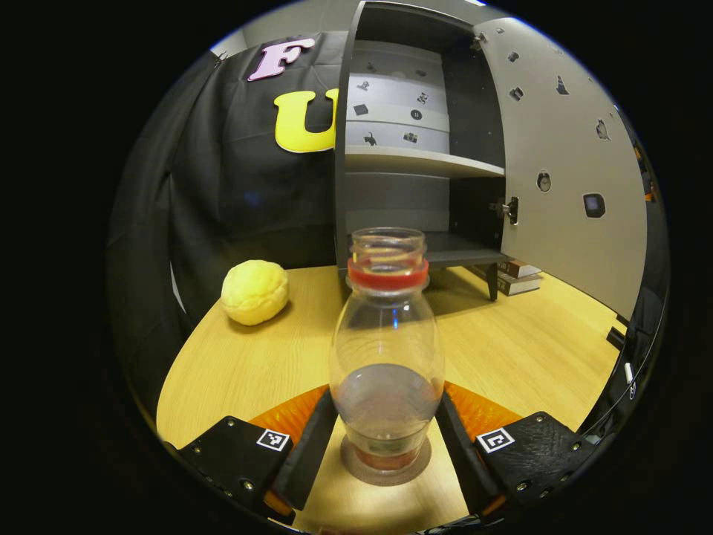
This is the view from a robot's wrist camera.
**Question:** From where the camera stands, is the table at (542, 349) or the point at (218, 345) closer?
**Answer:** The table at (542, 349).

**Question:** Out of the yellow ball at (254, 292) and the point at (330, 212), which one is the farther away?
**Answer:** The point at (330, 212).

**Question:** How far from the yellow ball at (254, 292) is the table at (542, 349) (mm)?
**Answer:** 552 millimeters.

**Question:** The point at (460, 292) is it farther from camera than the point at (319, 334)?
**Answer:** Yes.

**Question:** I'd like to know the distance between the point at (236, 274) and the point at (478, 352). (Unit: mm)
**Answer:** 486 millimeters.

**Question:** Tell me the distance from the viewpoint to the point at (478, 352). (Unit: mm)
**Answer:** 340 millimeters.

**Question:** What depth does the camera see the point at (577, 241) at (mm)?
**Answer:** 249 millimeters.

